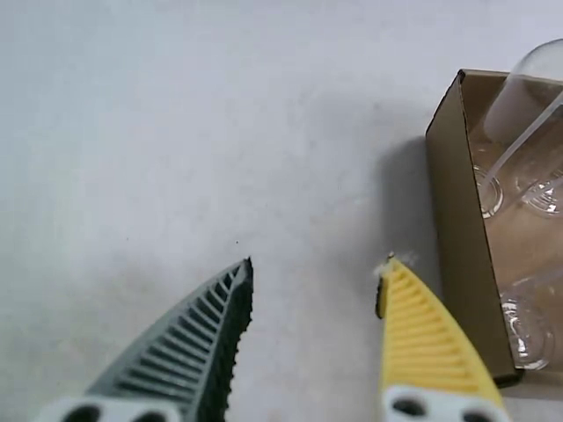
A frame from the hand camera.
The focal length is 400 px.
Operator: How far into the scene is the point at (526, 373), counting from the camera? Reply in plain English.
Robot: The z-distance from the camera to the point at (526, 373) is 0.143 metres.
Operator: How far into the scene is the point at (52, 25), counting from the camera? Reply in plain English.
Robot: The z-distance from the camera to the point at (52, 25) is 0.305 metres.
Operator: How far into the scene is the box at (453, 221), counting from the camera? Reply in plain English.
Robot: The z-distance from the camera to the box at (453, 221) is 0.207 metres.
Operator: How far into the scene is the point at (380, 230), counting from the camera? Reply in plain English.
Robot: The z-distance from the camera to the point at (380, 230) is 0.232 metres.
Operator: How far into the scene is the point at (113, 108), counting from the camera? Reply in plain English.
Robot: The z-distance from the camera to the point at (113, 108) is 0.266 metres.
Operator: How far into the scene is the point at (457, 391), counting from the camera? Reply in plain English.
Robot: The z-distance from the camera to the point at (457, 391) is 0.081 metres.
